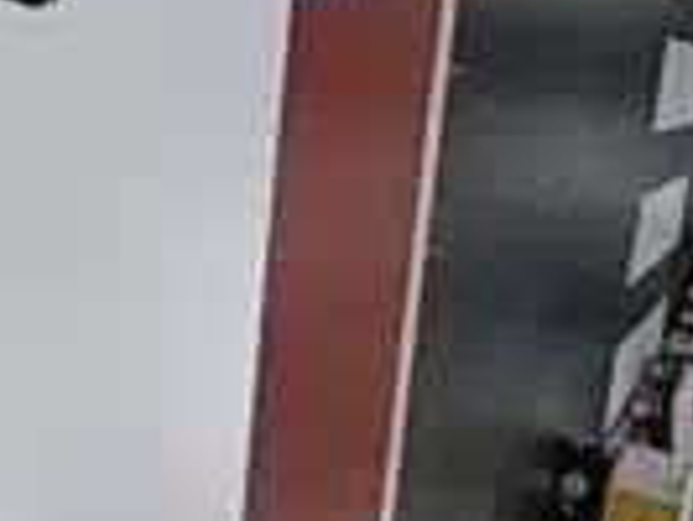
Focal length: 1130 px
Operator: How much distance separates the camera from pixel (18, 398)?
(A) 0.84 meters (B) 0.41 meters (C) 1.72 meters (D) 0.20 meters
Robot: (B) 0.41 meters
Operator: Depth comparison between pixel (23, 44) and pixel (435, 49): which is farther?
(A) pixel (23, 44) (B) pixel (435, 49)
Robot: (B) pixel (435, 49)
Operator: Check which of pixel (346, 492) and pixel (591, 158) is farther from the camera.
(A) pixel (591, 158) (B) pixel (346, 492)
Robot: (A) pixel (591, 158)
